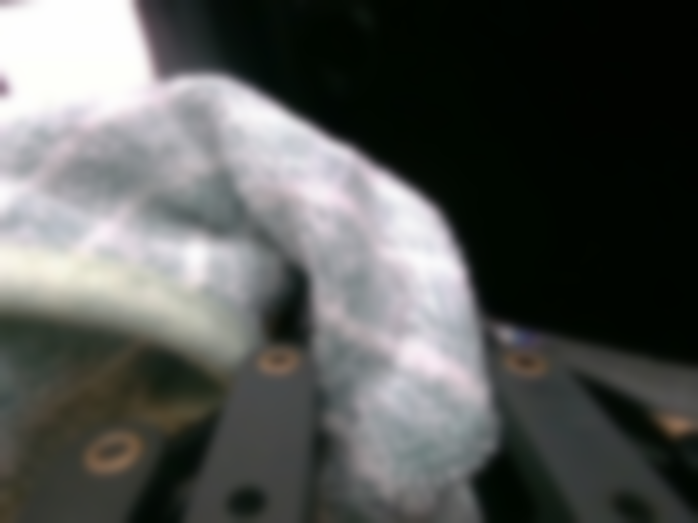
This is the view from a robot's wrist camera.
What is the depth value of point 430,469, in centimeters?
about 6.5 centimetres
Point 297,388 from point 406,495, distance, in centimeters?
about 2.1 centimetres
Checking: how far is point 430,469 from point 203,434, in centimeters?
about 3.3 centimetres
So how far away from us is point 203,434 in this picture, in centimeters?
about 6.9 centimetres
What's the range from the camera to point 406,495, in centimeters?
about 6.4 centimetres
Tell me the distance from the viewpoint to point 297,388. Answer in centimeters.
about 6.8 centimetres
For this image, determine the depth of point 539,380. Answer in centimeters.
about 7.1 centimetres
